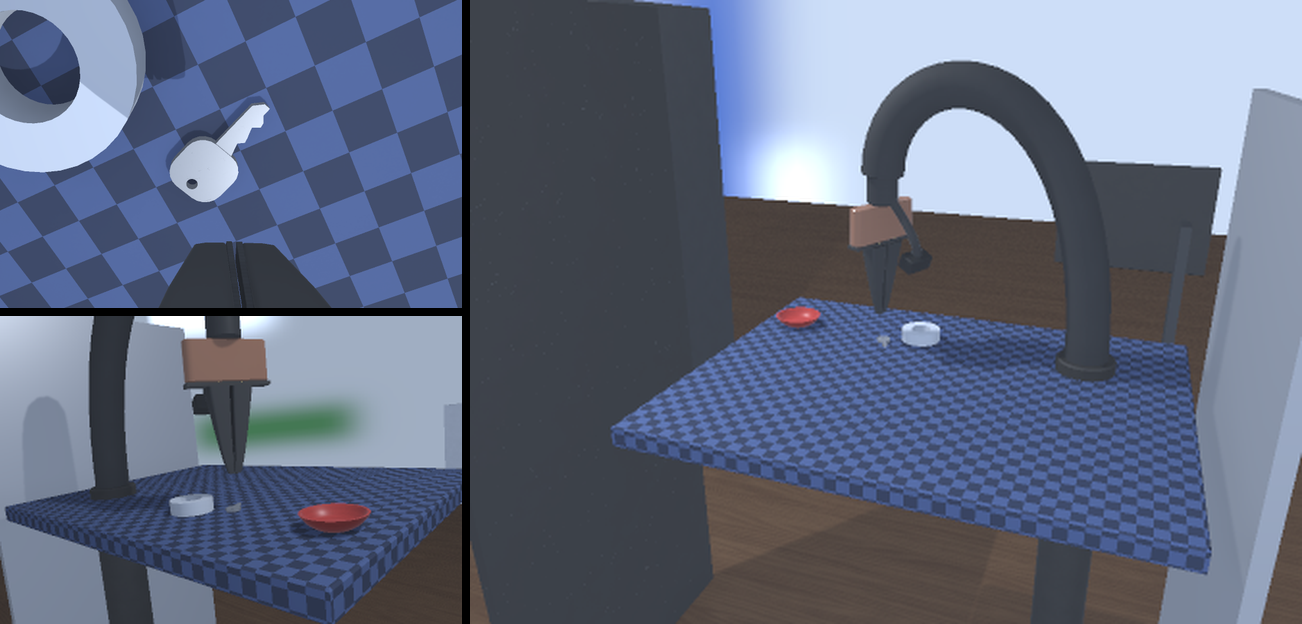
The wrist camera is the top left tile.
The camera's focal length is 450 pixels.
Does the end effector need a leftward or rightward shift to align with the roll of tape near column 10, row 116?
left
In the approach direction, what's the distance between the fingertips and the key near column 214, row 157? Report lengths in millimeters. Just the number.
48
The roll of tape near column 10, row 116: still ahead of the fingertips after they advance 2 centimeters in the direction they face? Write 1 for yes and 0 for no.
1
